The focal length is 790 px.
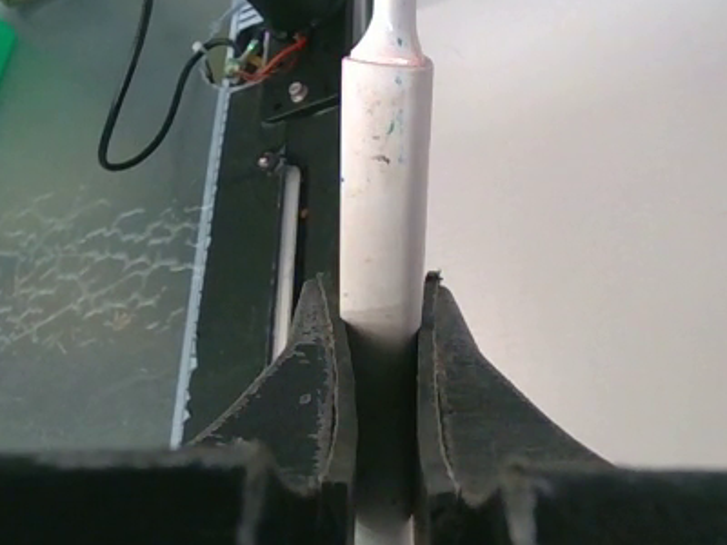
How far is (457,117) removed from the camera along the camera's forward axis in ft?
1.582

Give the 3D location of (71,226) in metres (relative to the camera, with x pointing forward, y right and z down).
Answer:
(0.627, -0.230, -0.038)

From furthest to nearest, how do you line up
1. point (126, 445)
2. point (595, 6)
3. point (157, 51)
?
point (157, 51) → point (126, 445) → point (595, 6)

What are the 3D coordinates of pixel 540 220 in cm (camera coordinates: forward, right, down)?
(42.1, 9.6, -2.8)

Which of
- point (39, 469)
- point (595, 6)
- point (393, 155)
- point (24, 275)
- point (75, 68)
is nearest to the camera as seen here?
point (39, 469)

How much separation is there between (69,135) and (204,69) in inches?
5.77

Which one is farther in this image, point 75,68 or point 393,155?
point 75,68

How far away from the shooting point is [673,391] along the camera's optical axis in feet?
1.151

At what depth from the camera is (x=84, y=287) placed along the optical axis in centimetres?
58.4

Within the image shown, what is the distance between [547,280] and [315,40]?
272 mm

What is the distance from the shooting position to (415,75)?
0.100m

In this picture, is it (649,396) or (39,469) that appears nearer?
(39,469)

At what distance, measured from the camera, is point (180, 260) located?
0.545m

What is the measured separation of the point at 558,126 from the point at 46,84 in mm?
527

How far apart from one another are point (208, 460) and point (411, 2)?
0.249 feet

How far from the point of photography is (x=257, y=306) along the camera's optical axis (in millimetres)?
492

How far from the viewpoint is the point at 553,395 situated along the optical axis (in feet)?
1.241

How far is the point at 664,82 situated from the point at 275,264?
255 mm

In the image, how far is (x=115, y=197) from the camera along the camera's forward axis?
2.015 feet

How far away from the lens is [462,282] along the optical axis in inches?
16.94

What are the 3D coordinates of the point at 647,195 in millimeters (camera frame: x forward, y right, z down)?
(396, 147, -40)

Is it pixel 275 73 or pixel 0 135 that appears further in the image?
pixel 0 135

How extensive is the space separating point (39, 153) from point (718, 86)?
0.563 m
